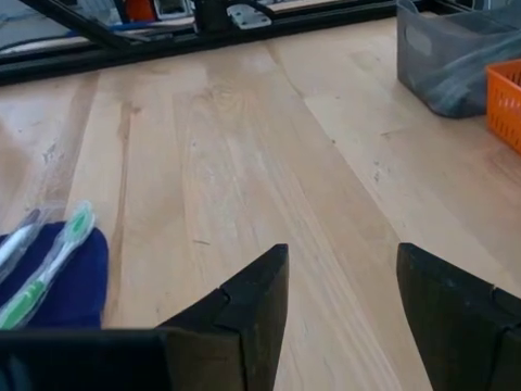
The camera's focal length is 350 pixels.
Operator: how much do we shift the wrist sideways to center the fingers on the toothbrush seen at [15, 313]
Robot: Left by 0.173m
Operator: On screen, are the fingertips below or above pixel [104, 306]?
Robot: Above
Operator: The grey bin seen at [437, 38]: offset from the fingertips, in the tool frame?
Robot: Right by 0.108m, up by 0.079m, forward by 0.255m
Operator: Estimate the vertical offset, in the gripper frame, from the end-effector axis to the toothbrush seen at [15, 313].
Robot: Down by 0.072m
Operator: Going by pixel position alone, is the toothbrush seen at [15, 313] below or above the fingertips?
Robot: Below
